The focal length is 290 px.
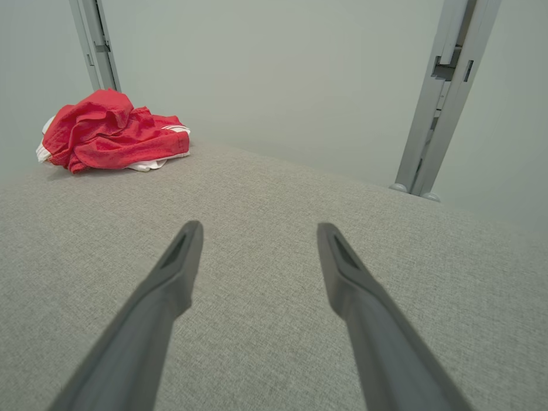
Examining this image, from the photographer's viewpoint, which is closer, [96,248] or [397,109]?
[96,248]

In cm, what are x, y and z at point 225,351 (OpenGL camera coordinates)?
(-3.2, -9.7, -18.8)

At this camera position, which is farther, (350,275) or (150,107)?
(150,107)

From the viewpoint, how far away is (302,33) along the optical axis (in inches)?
24.58

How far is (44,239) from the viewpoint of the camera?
0.279m

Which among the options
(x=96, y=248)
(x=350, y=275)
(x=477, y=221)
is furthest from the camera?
(x=477, y=221)

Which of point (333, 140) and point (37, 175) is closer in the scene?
point (37, 175)

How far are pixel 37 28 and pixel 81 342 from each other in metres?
0.989

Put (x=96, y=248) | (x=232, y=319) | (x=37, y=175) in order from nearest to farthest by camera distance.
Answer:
(x=232, y=319)
(x=96, y=248)
(x=37, y=175)

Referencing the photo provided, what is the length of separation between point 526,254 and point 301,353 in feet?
0.811

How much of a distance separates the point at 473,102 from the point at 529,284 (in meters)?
0.410

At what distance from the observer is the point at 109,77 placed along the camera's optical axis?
3.190 ft

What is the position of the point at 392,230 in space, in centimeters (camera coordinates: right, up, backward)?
(11.9, -2.5, -30.3)

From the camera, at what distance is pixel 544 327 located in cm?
21.3

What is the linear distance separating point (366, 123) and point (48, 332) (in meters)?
0.642

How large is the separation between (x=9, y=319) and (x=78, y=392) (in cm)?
24.1

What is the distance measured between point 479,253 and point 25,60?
111.7 centimetres

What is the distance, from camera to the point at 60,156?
14.76 inches

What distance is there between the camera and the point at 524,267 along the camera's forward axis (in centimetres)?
26.8

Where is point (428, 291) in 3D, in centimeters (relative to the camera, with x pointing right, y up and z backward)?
(12.0, -6.7, -23.5)

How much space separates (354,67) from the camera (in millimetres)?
608

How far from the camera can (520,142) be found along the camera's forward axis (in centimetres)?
53.1

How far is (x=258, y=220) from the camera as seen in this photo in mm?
305
